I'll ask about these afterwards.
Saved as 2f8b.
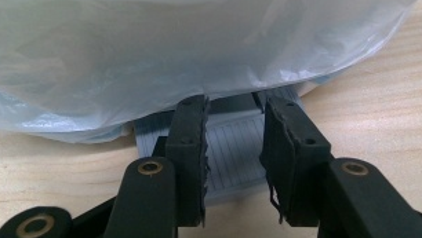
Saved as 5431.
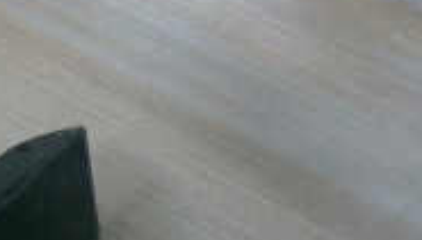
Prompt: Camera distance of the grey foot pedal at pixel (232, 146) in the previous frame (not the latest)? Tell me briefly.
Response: That's 104 mm.

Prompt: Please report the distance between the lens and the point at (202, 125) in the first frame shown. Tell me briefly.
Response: Roughly 79 mm.

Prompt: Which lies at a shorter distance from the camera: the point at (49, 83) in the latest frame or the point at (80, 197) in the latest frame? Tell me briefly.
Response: That's the point at (80, 197) in the latest frame.

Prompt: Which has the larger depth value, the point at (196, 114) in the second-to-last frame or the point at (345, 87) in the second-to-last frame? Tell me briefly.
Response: It would be the point at (345, 87) in the second-to-last frame.

